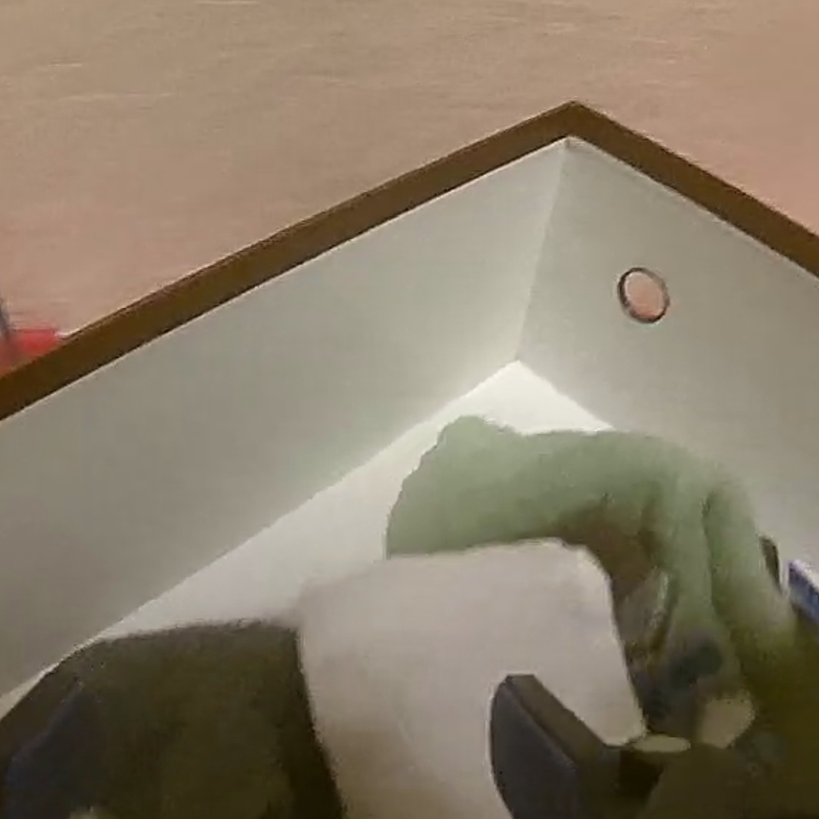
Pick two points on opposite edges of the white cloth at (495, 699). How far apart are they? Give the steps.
Real span ≈ 7.1 cm
Edge pixels: (322, 744), (625, 666)
Span in pixels = sqrt((625 - 322)^2 + (744 - 666)^2) = 313 px
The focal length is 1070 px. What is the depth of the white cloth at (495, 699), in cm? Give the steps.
Distance from the camera = focal length * real span / span in pixels = 1070 * 7.1 / 313 = 24.3 cm
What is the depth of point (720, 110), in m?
0.394
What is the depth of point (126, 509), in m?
0.287
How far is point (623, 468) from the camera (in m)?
0.265
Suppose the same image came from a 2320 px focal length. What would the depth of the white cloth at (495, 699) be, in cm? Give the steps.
Distance from the camera = focal length * real span / span in pixels = 2320 * 7.1 / 313 = 52.6 cm
